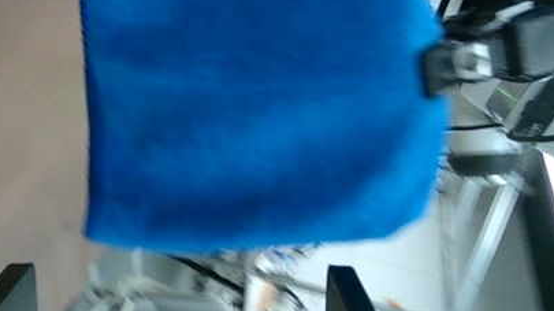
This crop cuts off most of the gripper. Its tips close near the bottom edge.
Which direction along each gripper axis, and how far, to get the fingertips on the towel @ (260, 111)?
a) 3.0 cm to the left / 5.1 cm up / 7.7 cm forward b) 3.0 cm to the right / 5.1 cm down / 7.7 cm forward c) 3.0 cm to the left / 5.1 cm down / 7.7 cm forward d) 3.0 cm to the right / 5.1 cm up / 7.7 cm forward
d
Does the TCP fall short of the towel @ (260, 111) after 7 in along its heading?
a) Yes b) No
b
